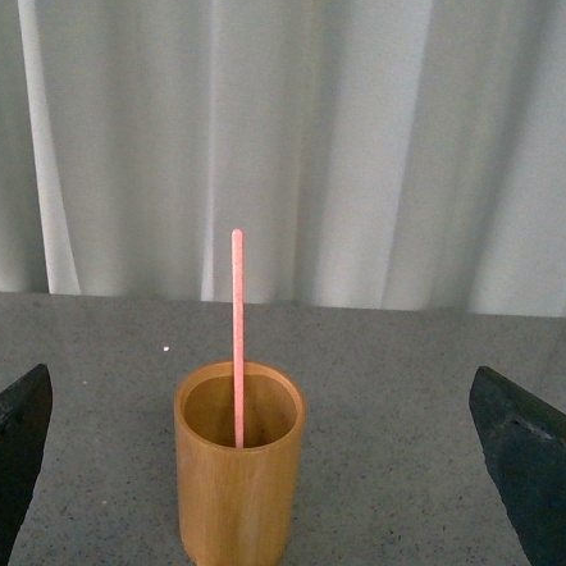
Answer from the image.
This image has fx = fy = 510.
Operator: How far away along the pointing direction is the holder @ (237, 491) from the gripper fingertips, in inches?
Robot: 4.6 in in the pointing direction.
